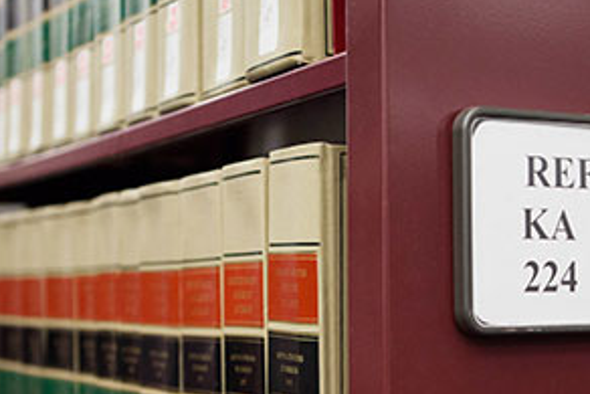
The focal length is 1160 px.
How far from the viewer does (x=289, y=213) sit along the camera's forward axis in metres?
0.85

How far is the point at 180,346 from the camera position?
106 centimetres

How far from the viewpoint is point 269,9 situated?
91 cm

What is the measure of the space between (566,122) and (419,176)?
0.37 ft

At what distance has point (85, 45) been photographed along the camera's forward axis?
1.30 m

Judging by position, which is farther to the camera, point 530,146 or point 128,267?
point 128,267

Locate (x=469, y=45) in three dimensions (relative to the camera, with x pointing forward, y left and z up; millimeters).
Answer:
(745, -112, 97)

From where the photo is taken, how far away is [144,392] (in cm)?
114

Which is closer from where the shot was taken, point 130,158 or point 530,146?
point 530,146

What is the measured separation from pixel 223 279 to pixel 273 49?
202 millimetres

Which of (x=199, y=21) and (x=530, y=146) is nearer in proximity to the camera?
(x=530, y=146)

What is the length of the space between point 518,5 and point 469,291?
0.19m

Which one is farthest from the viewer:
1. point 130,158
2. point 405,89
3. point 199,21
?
point 130,158

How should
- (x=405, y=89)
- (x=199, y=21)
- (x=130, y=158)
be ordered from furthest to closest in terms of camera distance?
1. (x=130, y=158)
2. (x=199, y=21)
3. (x=405, y=89)

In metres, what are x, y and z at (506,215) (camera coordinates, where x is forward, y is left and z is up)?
(0.74, -0.14, -0.01)

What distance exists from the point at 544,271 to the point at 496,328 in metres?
0.06

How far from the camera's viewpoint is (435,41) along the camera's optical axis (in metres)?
0.74

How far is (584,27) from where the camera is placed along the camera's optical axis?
0.78 m

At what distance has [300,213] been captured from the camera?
0.84 metres

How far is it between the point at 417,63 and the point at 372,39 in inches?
1.3

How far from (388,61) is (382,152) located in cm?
6

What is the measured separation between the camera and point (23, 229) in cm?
149

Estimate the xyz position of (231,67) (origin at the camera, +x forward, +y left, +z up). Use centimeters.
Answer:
(98, 5, 11)
